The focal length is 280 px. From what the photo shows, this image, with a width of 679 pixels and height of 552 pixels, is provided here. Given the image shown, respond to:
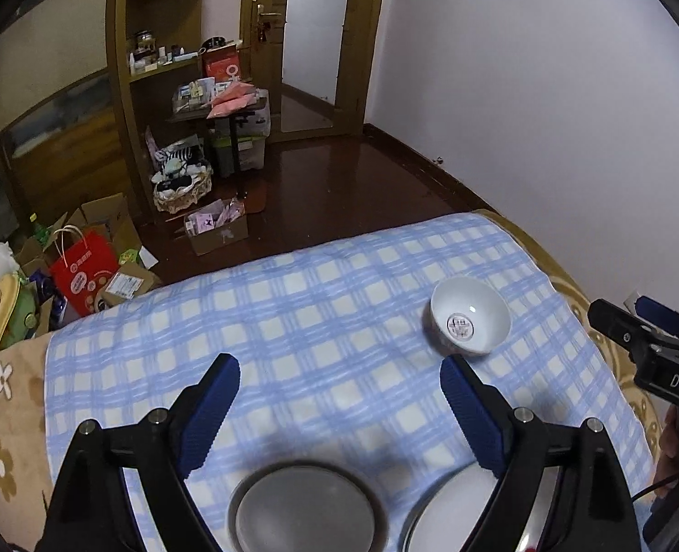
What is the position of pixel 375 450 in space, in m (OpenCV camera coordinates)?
(0.036, 0.178, 0.246)

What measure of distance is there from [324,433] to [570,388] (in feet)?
1.20

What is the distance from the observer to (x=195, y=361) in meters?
0.30

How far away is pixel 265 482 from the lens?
176mm

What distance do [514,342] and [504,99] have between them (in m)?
1.26

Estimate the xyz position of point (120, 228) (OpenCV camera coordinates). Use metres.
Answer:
(-0.821, -0.181, 0.811)

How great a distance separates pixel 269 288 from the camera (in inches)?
14.94

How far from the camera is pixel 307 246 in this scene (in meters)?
1.11

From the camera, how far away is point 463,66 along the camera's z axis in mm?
1076

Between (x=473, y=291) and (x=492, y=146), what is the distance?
1.20 m

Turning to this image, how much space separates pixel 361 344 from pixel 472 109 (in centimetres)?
143.6

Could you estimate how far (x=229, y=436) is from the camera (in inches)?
9.67

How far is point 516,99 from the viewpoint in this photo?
36.28 inches

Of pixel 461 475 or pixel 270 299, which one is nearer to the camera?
pixel 461 475

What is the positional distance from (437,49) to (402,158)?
2.647ft

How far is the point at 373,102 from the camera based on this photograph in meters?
1.83

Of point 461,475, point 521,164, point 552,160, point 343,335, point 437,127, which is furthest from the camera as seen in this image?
point 437,127

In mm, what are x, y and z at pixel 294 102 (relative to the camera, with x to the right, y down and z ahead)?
(-312, -1188, 1652)

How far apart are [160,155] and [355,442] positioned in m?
1.29

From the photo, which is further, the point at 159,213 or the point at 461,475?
the point at 159,213

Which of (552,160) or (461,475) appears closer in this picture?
(461,475)

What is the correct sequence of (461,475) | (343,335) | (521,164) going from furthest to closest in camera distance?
(521,164), (343,335), (461,475)

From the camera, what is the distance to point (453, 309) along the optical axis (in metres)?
0.37
